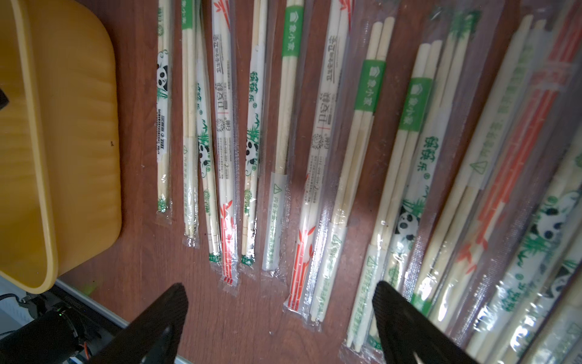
whats the distance gripper tips -> the yellow storage box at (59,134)
Answer in m. Reply in plain English. The straight-line distance between the gripper tips and the yellow storage box is 0.196 metres.
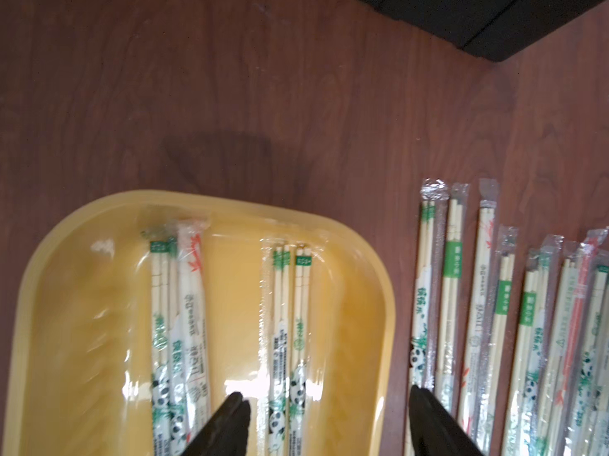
whats the distance gripper tips -> the yellow tray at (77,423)
Answer in m. Reply in plain English. The straight-line distance between the gripper tips and the yellow tray is 0.154 metres.
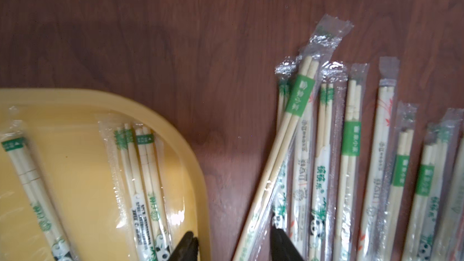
whats the distance gripper tips -> the yellow tray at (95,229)
Answer in m. Reply in plain English. The straight-line distance between the gripper tips and the yellow tray is 0.125 metres.
